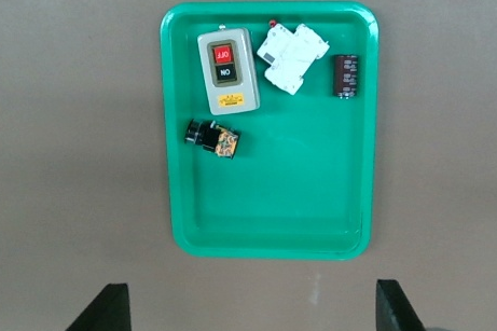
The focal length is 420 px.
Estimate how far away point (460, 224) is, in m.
0.56
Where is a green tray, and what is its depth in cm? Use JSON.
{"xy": [291, 197], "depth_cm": 57.0}
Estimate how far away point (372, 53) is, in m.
0.50
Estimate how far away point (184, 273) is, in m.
0.60
